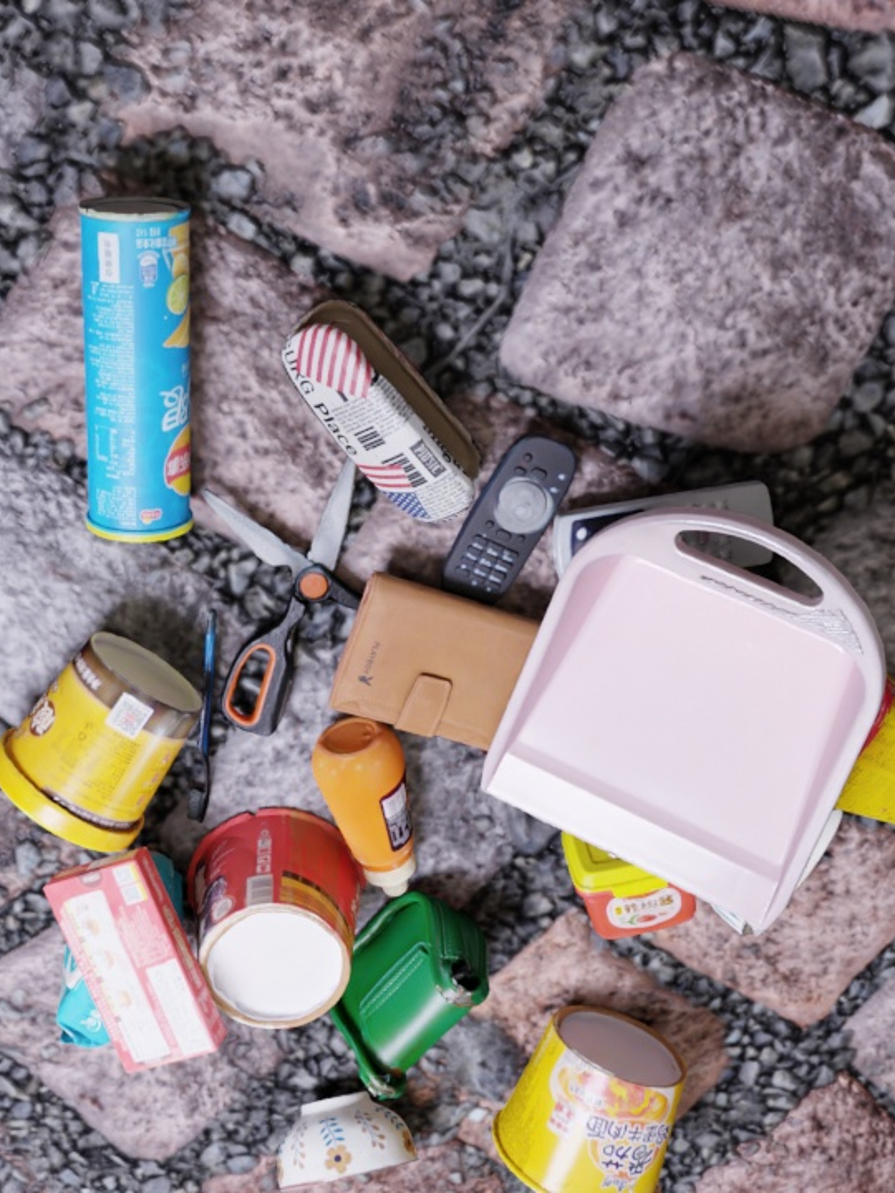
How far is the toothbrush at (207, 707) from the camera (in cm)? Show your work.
Opposite edges: (208, 609), (199, 822)
Physical size parallel to the image plane ≈ 15.4 cm
Size in pixels = √((208 − 199)² + (822 − 609)²) = 213 px
Focal length ≈ 1520 px
Distance = focal length × physical size / size in pixels = 1520 × 15.4 / 213 = 109.9 cm
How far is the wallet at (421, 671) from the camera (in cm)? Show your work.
Opposite edges: (349, 636), (513, 690)
Physical size parallel to the image plane ≈ 12.0 cm
Size in pixels = √((513 − 349)² + (690 − 636)²) = 173 px
Distance = focal length × physical size / size in pixels = 1520 × 12.0 / 173 = 105.4 cm
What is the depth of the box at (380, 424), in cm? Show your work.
Opposite edges: (304, 316), (467, 510)
Physical size parallel to the image plane ≈ 16.4 cm
Size in pixels = √((467 − 304)² + (510 − 316)²) = 253 px
Distance = focal length × physical size / size in pixels = 1520 × 16.4 / 253 = 98.5 cm
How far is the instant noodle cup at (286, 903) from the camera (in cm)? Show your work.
Opposite edges: (275, 806), (275, 1028)
Physical size parallel to the image plane ≈ 16.4 cm
Size in pixels = 1028 − 806 = 222 px
Distance = focal length × physical size / size in pixels = 1520 × 16.4 / 222 = 112.3 cm
